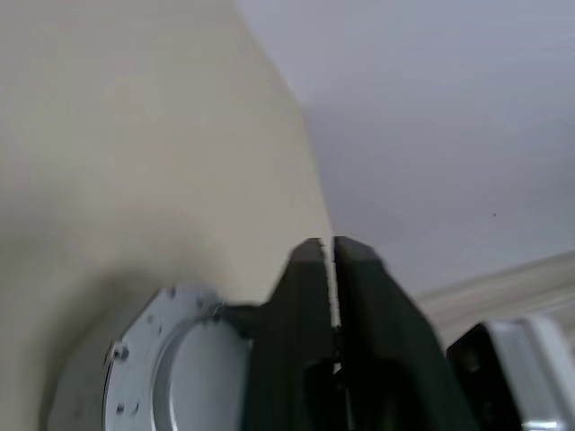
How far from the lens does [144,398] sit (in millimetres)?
107

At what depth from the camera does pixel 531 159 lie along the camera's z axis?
0.857 meters

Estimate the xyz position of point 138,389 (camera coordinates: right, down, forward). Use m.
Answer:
(-0.045, 0.052, 0.107)

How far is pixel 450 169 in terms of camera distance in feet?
2.836

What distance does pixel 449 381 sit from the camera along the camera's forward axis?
0.184ft

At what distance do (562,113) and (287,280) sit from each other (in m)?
0.973

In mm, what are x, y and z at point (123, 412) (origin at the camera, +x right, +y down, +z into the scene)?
(-47, 56, 101)

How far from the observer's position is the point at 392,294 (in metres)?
0.067

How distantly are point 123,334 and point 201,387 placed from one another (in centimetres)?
3.2

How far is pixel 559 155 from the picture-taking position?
855mm

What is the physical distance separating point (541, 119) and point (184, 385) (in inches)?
37.34

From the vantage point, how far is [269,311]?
0.219 feet

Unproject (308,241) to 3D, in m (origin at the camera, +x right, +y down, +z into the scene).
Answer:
(0.005, 0.006, 0.087)

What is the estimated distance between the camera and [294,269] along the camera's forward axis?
0.075m

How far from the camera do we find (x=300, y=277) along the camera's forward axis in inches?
2.83

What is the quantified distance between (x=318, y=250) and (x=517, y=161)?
972 mm
